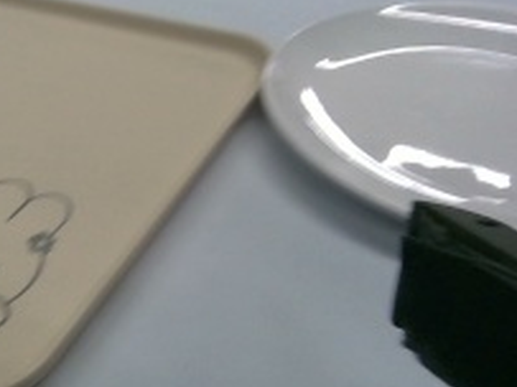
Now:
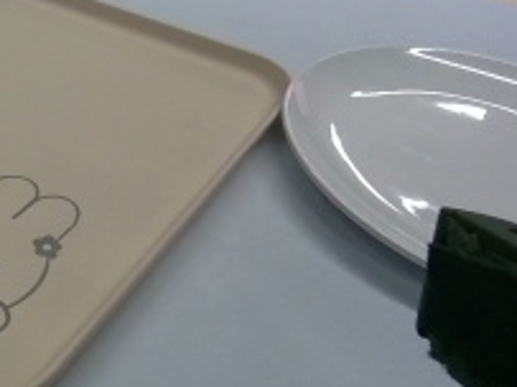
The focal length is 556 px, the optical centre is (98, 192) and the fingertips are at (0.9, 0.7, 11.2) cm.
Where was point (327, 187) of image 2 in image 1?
[310, 157]
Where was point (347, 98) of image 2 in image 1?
[328, 64]
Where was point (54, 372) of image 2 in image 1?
[50, 358]
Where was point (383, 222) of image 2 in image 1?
[367, 185]
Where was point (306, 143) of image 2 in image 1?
[289, 115]
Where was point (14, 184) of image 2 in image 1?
[7, 188]
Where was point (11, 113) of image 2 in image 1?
[2, 121]
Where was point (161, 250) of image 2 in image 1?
[149, 234]
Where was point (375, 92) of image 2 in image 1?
[357, 55]
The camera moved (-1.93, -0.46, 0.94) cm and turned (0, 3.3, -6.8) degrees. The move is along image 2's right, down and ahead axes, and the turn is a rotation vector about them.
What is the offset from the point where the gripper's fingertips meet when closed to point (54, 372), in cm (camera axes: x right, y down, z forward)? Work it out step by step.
In image 1: (50, 358)
Lens distortion: small
With the camera's turn undone = (50, 358) rotated by (0, -3.3, 6.8) degrees = (-2, 350)
Parallax in x = -2 - 54 = -56 px
Pixels from centre = -2 - 98 = -100 px
Depth = (focal length · move right - pixels from centre · move ahead) / parallax = (556 · (-1.93) - (-100) · 0.94) / (-56) = (-1073.08 - (-94)) / (-56) = -979.08 / (-56) = 17.5 cm
Right of the camera = (x - centre x) · depth / focal length = (54 - 98) · 17.5 / 556 = -1.4 cm
Down from the camera = (y - centre y) · depth / focal length = (372 - 192) · 17.5 / 556 = 5.7 cm
Offset = (right, down, depth) - fingertips = (-1.4, 5.7, 17.5) - (0.9, 0.7, 11.2) = (-2.3, 5.0, 6.3) cm
Between the fingers? no
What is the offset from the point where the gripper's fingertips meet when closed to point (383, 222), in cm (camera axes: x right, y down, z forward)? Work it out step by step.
In image 1: (367, 185)
Lens distortion: small
With the camera's turn undone = (367, 185) rotated by (0, -3.3, 6.8) degrees = (328, 214)
Parallax in x = 328 - 383 = -55 px
Pixels from centre = 328 - 98 = 230 px
Depth = (focal length · move right - pixels from centre · move ahead) / parallax = (556 · (-1.93) - 230 · 0.94) / (-55) = (-1073.08 - 216.2) / (-55) = -1289.28 / (-55) = 23.4 cm
Right of the camera = (x - centre x) · depth / focal length = (383 - 98) · 23.4 / 556 = 12.0 cm
Down from the camera = (y - centre y) · depth / focal length = (222 - 192) · 23.4 / 556 = 1.3 cm
Offset = (right, down, depth) - fingertips = (12.0, 1.3, 23.4) - (0.9, 0.7, 11.2) = (11.1, 0.6, 12.2) cm
Between the fingers? no
